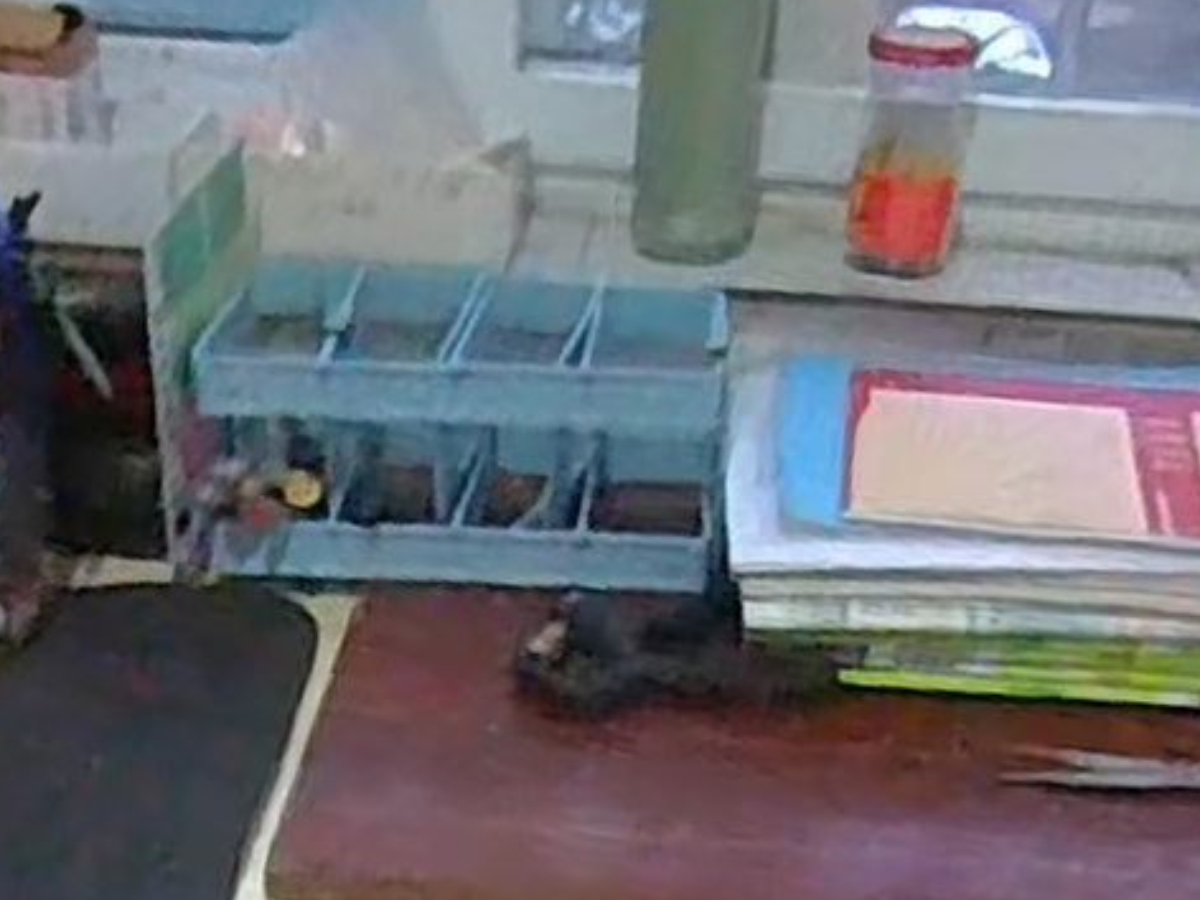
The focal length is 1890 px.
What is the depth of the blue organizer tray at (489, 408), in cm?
94.4
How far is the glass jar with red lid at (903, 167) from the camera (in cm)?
101.9
